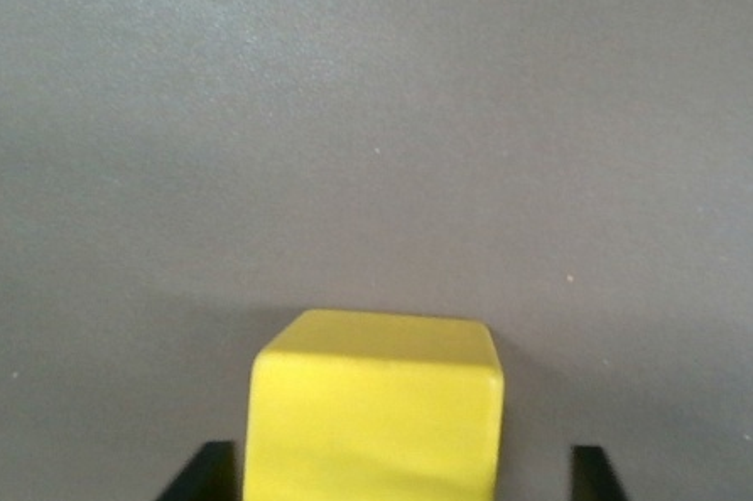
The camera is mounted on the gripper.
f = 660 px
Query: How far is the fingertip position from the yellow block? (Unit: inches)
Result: 1.6
